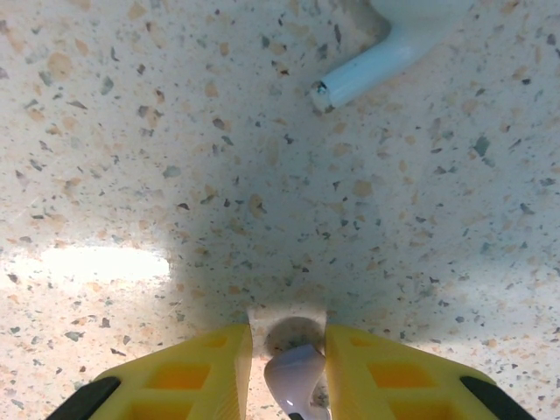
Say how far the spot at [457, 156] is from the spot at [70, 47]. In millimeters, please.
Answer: I get 82 mm.
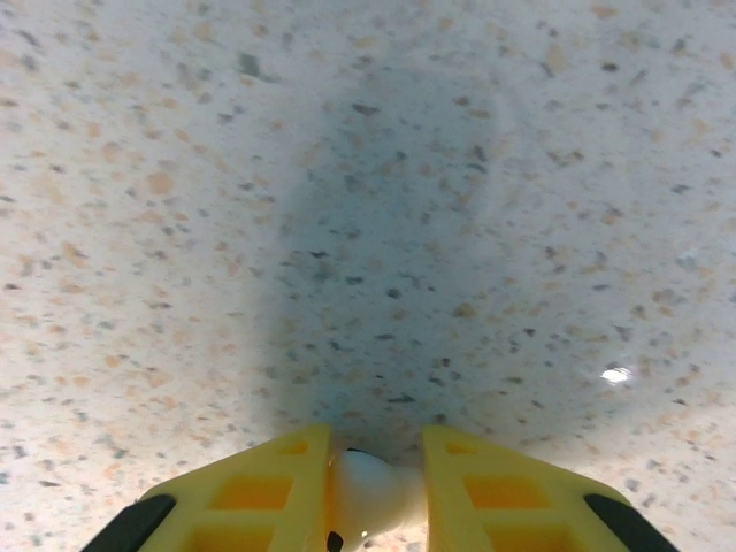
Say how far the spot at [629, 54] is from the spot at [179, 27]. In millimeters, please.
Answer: I get 74 mm.
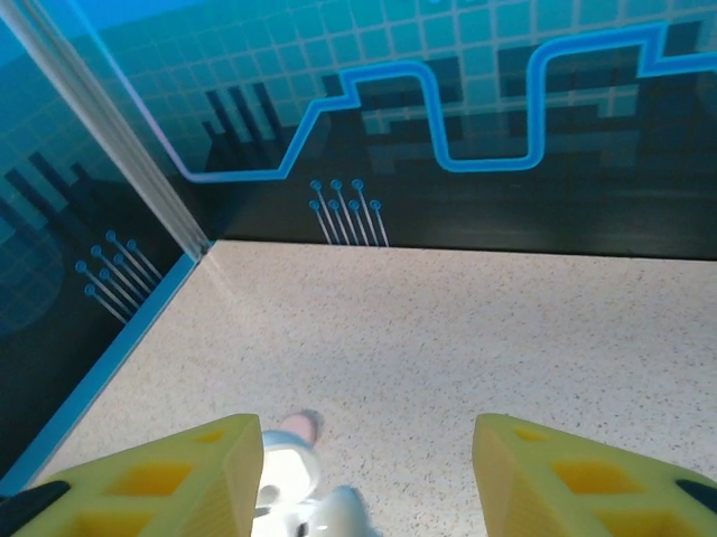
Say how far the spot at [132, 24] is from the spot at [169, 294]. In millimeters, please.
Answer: I get 454 mm.
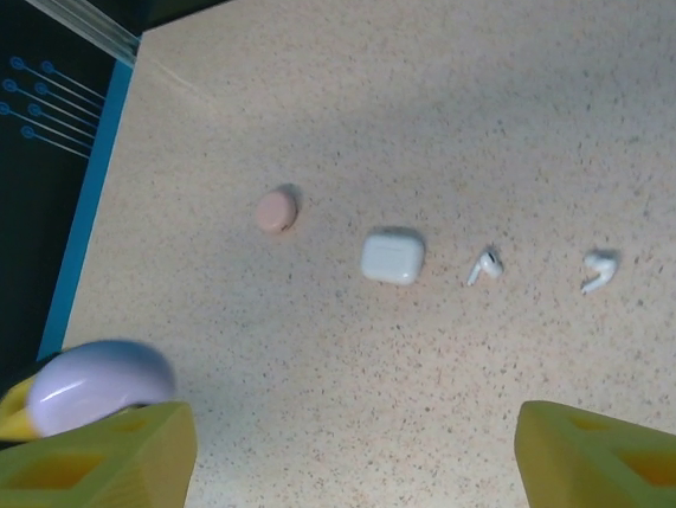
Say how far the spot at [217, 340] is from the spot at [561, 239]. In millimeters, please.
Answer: I get 369 mm.
